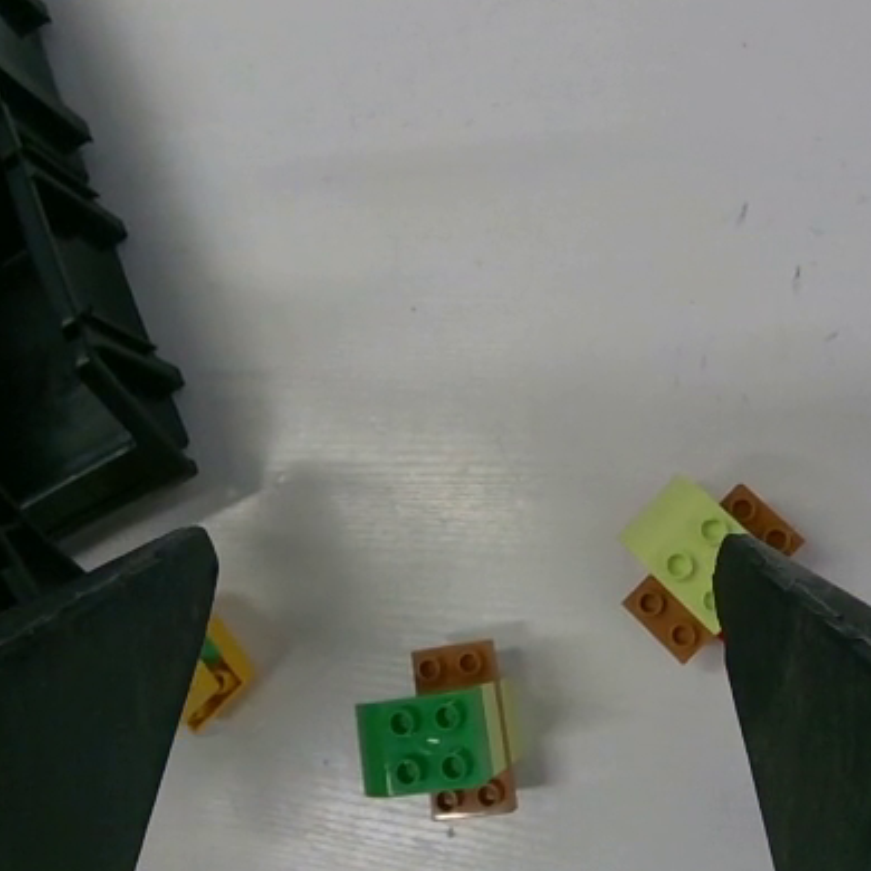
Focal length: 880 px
Which half of the frame is the better place to drop a tool that must not touch the small yellow-green square plastic brick at (x=680, y=532), right or left?
A. right B. left
Answer:
B. left
With pixel columns counted from the left edge, is the centre column minus the small yellow-green square plastic brick at (x=680, y=532)'s column positive or negative?
A. positive B. negative
Answer:
B. negative
